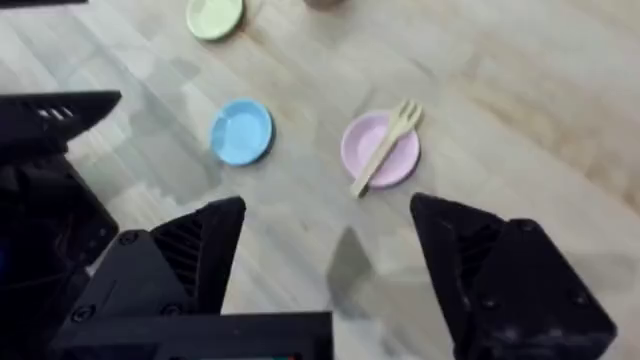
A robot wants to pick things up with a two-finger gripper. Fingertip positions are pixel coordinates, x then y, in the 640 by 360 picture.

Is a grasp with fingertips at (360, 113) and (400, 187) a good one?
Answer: Yes

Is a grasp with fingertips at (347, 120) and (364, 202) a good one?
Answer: Yes

